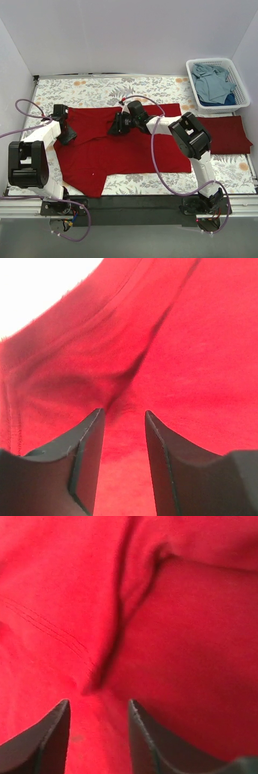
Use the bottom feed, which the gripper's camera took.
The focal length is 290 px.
end effector tip to the red cloth at <221, 635> distance	6.7 centimeters
